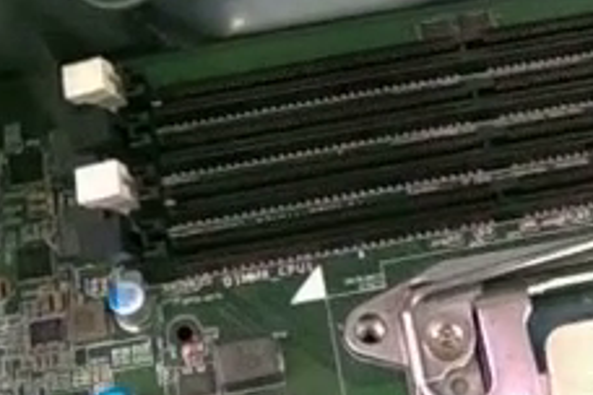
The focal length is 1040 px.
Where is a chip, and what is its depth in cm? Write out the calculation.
Position in the image: (250, 362)
Opposite edges: (216, 369), (282, 356)
Size in the image = √((282 − 216)² + (369 − 356)²) = 67 px
Physical size ≈ 1.1 cm
Depth = focal length × physical size / size in the image = 1040 × 1.1 / 67 = 17.1 cm
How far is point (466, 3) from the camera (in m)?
0.20
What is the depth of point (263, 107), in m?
0.20
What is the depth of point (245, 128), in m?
0.19
